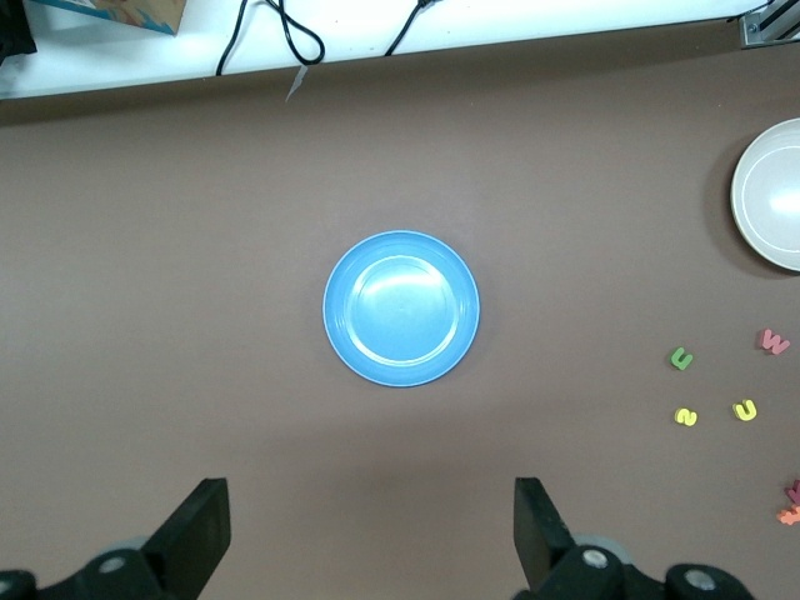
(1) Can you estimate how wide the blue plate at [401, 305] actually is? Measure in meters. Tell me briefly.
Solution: The blue plate at [401, 305]: about 0.20m.
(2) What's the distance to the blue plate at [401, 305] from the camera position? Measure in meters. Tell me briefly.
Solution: Its depth is about 0.62m.
